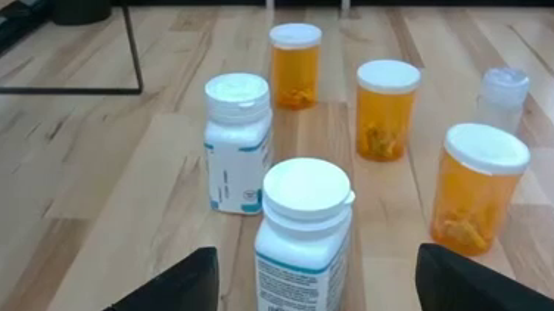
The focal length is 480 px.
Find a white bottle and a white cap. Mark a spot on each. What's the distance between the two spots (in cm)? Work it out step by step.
White bottle: pixel (302, 239), depth ≈ 20.8 cm
White cap: pixel (485, 149), depth ≈ 25.7 cm
Difference in the image plane ≈ 11.1 cm
Depth difference = 25.7 - 20.8 = 4.9 cm
Distance = sqrt(difference in the image plane^2 + depth difference^2) = sqrt(11.1^2 + 4.9^2) = 12.1 cm
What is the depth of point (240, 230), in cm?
31.3
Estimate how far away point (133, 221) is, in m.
0.321
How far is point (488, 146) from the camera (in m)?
0.260
